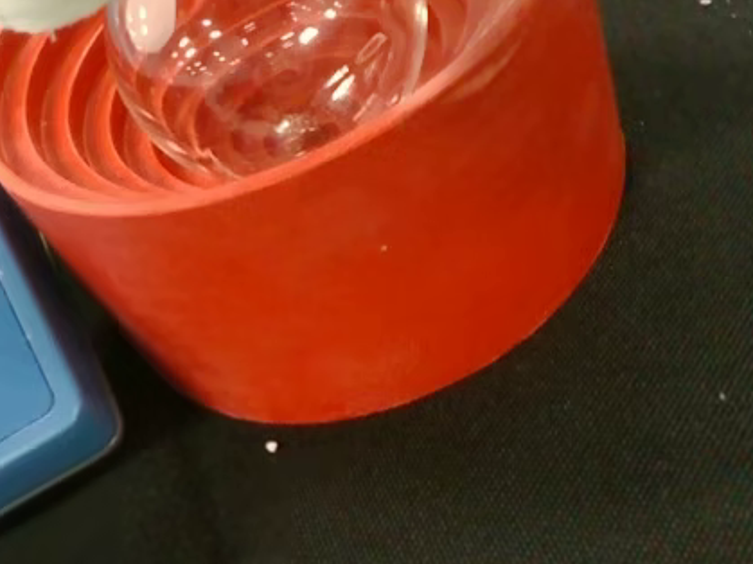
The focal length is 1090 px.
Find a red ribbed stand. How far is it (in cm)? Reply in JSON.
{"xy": [378, 234], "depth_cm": 13.9}
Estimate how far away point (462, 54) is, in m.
0.132
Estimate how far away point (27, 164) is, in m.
0.162
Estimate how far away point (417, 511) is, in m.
0.150
